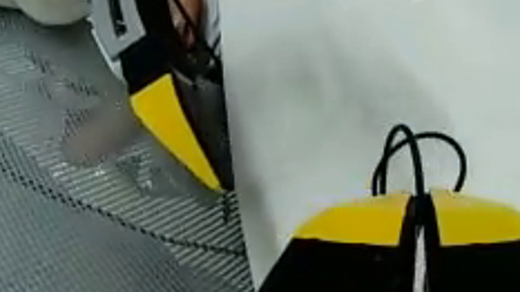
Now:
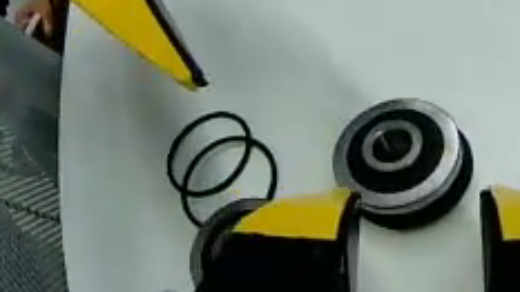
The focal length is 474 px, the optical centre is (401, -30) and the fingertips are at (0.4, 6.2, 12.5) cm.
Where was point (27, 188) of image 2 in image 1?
[172, 212]
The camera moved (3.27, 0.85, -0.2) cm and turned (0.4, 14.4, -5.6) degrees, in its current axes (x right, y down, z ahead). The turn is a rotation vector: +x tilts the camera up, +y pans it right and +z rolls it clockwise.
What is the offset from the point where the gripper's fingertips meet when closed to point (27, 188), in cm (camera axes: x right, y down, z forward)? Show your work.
Same point in image 1: (172, 212)
Lens distortion: too large to triangulate
Depth ≈ 18.3 cm
Right of the camera ≈ -21.1 cm
Down from the camera ≈ 12.3 cm
From the fingertips = (right, down, depth) − fingertips = (-21.1, 12.3, 18.3) − (0.4, 6.2, 12.5) = (-21.5, 6.1, 5.8) cm
Is that point where the fingertips would close? no
